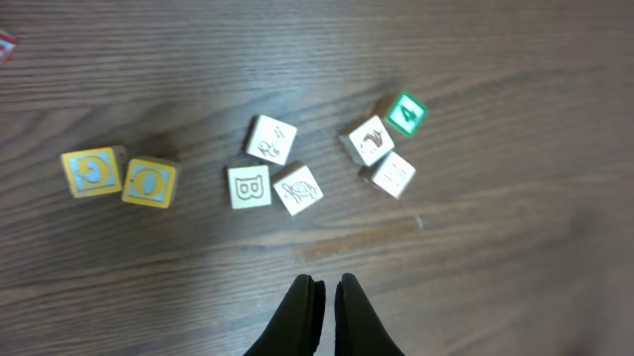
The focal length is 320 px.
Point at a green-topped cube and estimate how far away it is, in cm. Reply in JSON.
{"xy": [408, 110], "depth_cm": 26.4}
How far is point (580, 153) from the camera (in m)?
0.368
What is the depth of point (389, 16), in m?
0.281
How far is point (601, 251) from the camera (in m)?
0.402
